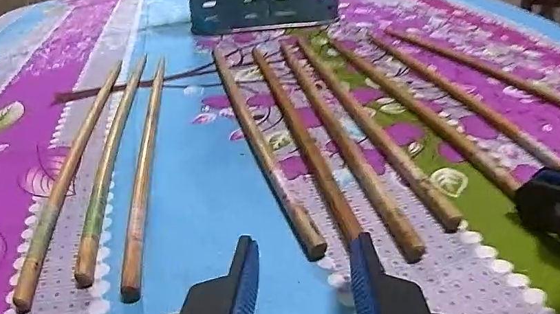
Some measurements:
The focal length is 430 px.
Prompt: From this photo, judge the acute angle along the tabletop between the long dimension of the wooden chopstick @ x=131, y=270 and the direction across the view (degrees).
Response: 79°

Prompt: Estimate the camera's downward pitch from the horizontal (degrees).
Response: 33°

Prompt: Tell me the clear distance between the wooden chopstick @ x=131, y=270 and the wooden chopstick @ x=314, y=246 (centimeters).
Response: 4 centimeters

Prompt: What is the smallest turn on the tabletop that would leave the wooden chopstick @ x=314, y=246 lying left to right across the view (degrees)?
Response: 74°

